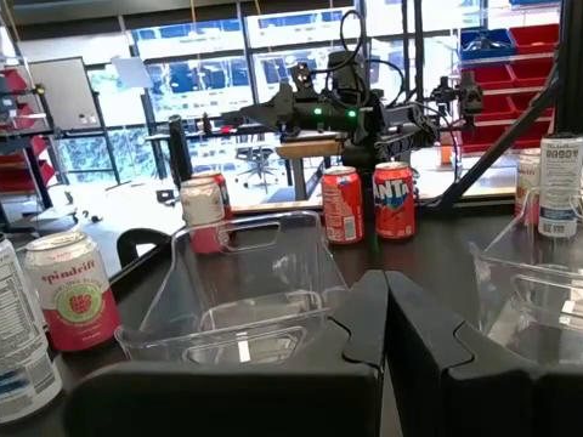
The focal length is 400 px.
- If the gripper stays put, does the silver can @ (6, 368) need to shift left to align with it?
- no
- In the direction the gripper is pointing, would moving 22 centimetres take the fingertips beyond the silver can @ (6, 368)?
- yes
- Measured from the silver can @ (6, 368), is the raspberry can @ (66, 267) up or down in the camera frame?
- up
